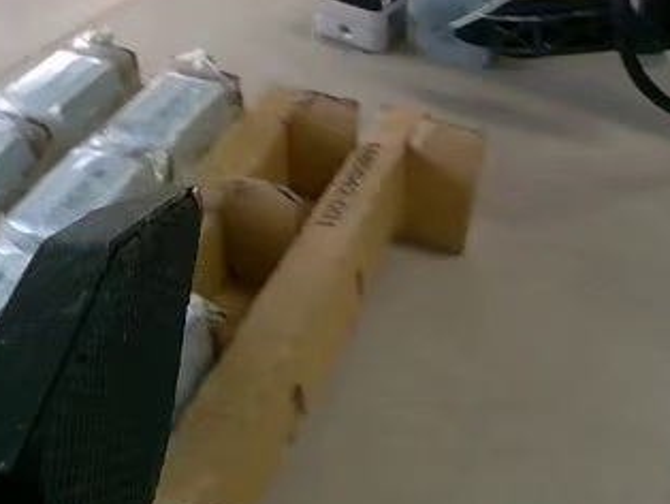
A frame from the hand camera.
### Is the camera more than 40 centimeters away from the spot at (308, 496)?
nope

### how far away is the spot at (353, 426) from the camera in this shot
around 24.0 centimeters

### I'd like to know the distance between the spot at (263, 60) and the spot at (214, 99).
around 10.4 centimeters

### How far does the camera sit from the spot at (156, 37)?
around 39.4 centimeters

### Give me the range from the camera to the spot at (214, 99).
around 28.1 centimeters

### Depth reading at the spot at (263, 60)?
around 37.8 centimeters

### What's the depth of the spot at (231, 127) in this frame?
around 28.9 centimeters

